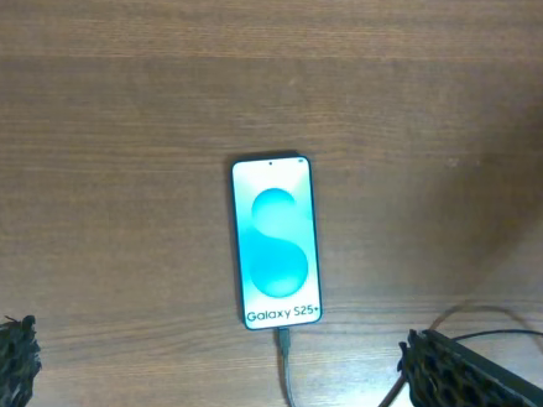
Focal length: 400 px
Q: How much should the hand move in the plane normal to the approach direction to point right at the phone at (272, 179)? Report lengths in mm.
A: right by 41, down by 70
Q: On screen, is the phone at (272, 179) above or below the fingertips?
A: above
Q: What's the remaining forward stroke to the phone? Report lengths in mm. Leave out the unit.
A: 275
